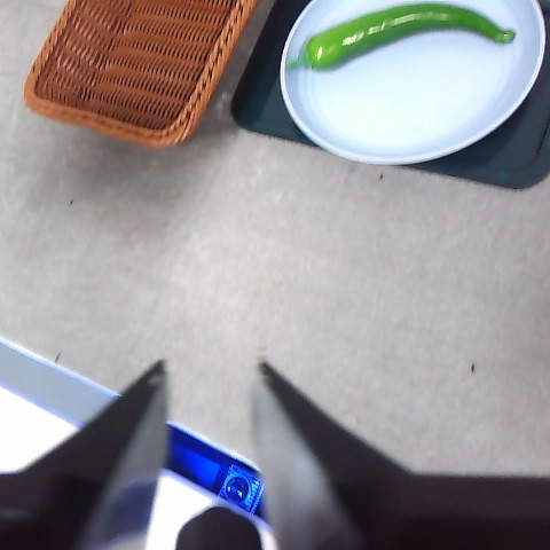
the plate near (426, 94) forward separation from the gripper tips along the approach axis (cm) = 34.2
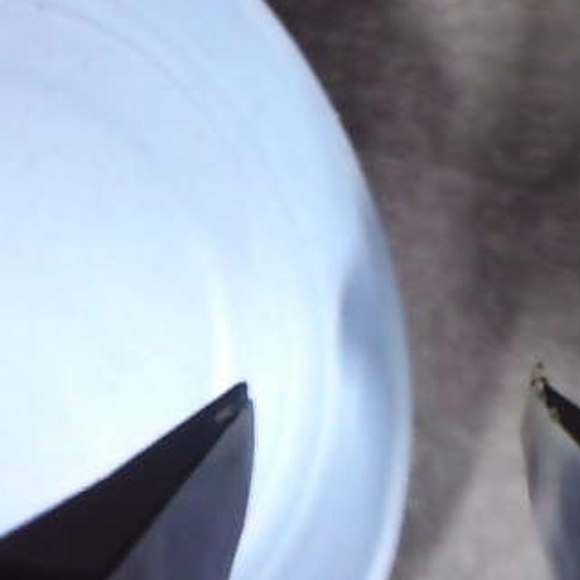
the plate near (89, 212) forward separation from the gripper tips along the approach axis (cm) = 5.3
